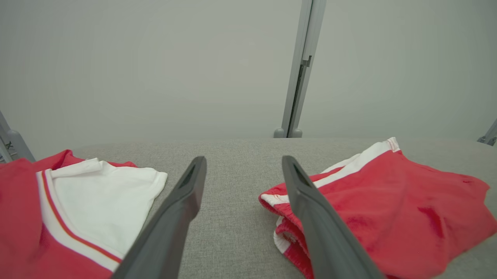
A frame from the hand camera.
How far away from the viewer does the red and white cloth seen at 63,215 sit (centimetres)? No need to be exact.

19

